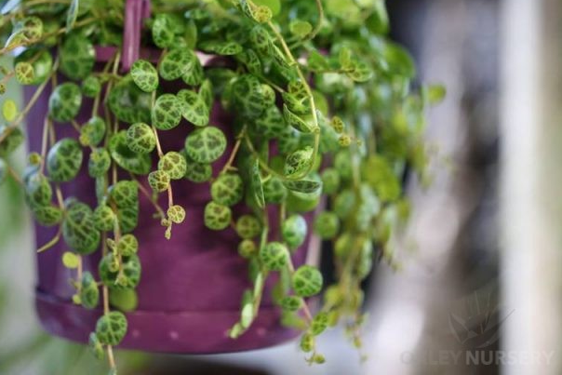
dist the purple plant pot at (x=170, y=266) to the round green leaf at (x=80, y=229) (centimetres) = 3.7
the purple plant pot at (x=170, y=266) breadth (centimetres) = 11.1
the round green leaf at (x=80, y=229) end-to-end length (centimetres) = 1.7
